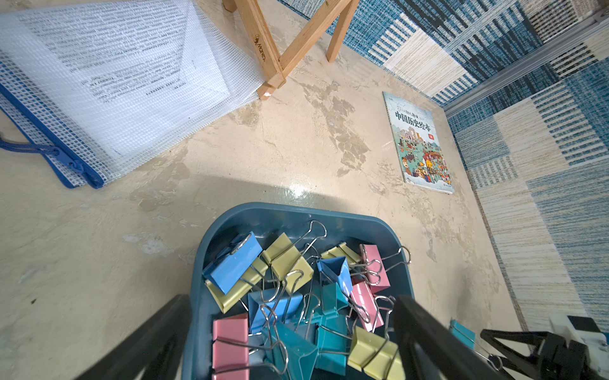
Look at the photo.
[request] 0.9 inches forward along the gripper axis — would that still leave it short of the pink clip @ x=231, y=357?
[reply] Yes.
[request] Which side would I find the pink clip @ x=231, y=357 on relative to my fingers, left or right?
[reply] Left!
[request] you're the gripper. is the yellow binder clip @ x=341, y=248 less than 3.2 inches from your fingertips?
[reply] No.
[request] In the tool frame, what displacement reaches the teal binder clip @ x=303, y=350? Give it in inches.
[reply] Using the gripper's own axes, the move from the fingertips to the teal binder clip @ x=303, y=350 is 0.3 inches right, 4.1 inches down and 1.4 inches forward.
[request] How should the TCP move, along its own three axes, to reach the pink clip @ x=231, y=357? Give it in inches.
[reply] The fingertips will meet the pink clip @ x=231, y=357 after a gripper-frame move of 2.0 inches left, 4.3 inches down and 1.3 inches forward.
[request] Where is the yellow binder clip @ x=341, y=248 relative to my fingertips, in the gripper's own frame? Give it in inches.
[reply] Go 2.4 inches right, 4.3 inches down and 6.0 inches forward.
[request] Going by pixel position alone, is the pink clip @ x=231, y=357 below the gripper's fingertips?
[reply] Yes.
